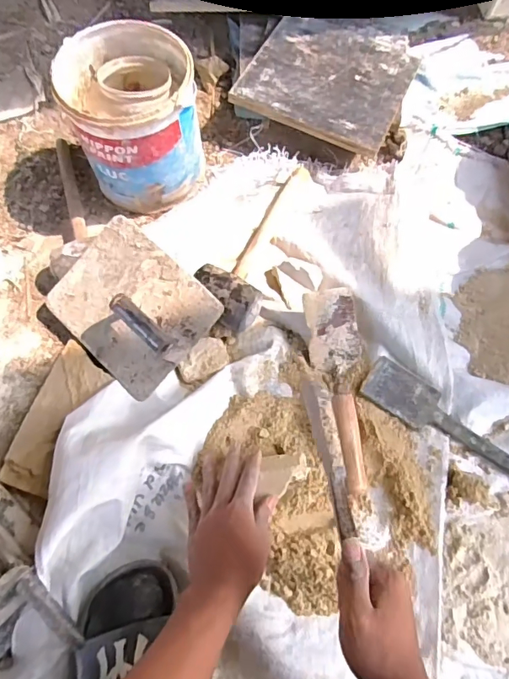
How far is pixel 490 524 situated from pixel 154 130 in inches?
25.73

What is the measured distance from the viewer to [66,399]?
0.616 meters

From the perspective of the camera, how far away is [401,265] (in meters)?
0.706

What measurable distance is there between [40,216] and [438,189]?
63.9cm

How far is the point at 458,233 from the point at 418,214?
70 millimetres

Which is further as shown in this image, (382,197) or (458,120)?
(458,120)

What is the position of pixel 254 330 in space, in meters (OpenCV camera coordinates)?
(0.001, -0.013, 0.688)

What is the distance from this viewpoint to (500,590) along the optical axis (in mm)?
555

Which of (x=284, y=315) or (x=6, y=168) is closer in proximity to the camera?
(x=284, y=315)

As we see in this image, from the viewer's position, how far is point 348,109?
0.750m

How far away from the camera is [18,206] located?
2.504 ft

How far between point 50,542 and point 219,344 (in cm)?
31.4

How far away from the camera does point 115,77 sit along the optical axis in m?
0.699

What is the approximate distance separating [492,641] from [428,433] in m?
0.238

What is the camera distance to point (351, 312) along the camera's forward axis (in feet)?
2.125

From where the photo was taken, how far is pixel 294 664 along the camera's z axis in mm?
505

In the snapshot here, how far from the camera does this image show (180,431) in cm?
59.0

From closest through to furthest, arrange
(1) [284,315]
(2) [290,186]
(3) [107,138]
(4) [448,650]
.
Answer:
1. (4) [448,650]
2. (3) [107,138]
3. (1) [284,315]
4. (2) [290,186]

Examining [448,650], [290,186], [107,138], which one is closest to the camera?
[448,650]

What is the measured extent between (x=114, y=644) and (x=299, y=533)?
229mm

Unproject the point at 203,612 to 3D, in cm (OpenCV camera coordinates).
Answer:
(-4.5, 24.1, 41.7)

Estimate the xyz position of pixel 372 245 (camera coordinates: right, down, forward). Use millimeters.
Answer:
(179, -143, 722)

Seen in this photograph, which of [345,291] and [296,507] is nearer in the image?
[296,507]
